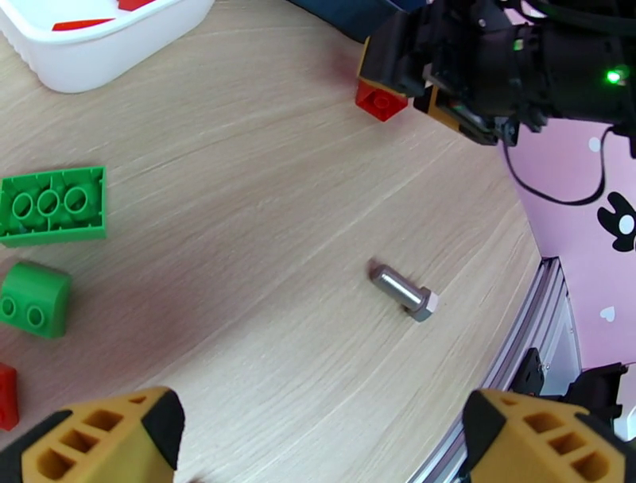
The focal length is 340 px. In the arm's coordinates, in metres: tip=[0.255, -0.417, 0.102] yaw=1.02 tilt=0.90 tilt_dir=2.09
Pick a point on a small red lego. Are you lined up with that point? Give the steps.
Small red lego: pixel (382, 104)
Spot straight below the gripper: (234, 378)
Gap right in the picture ≈ 0.101 m
Gap up in the picture ≈ 0.205 m
Picture right, in the arm's axes = (cos(yaw), sin(yaw)) = (cos(1.02), sin(1.02)) = (0.523, 0.852)
Picture up, in the arm's axes = (-sin(yaw), cos(yaw)) = (-0.852, 0.523)
Move = gap right * picture right + gap up * picture up = 0.101 * (0.523, 0.852) + 0.205 * (-0.852, 0.523) = (-0.122, 0.193) m
New position = tip + move = (0.255, -0.417) + (-0.122, 0.193) = (0.133, -0.224) m
Length of the move = sqrt((-0.122)^2 + 0.193^2) = 0.228 m
Lined up (within 0.02 m)? 0.228 >= 0.02, so no
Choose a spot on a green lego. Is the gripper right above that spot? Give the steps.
Green lego: pixel (49, 206)
Spot straight below the gripper: (234, 378)
Gap right in the picture ≈ -0.109 m
Gap up in the picture ≈ 0.072 m
Picture right, in the arm's axes = (cos(yaw), sin(yaw)) = (cos(1.02), sin(1.02)) = (0.523, 0.852)
Picture up, in the arm's axes = (-sin(yaw), cos(yaw)) = (-0.852, 0.523)
Move = gap right * picture right + gap up * picture up = -0.109 * (0.523, 0.852) + 0.072 * (-0.852, 0.523) = (-0.118, -0.055) m
New position = tip + move = (0.255, -0.417) + (-0.118, -0.055) = (0.137, -0.472) m
Length of the move = sqrt((-0.118)^2 + (-0.055)^2) = 0.130 m
Lined up (within 0.02 m)? 0.130 >= 0.02, so no
